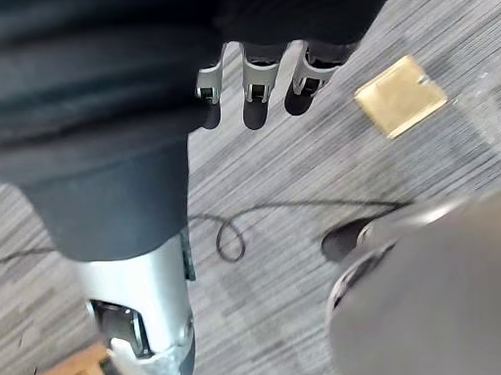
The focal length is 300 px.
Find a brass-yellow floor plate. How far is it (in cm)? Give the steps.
Location: (400, 98)
Edges: (382, 72), (418, 122)
Span in pixels = sqrt((418 - 382)^2 + (122 - 72)^2) = 62 px
Physical span ≈ 10.9 cm
Distance = focal length * physical span / span in pixels = 300 * 10.9 / 62 = 52.7 cm
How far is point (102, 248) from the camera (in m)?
0.064
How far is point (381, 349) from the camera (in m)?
0.149
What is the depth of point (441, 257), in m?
0.147
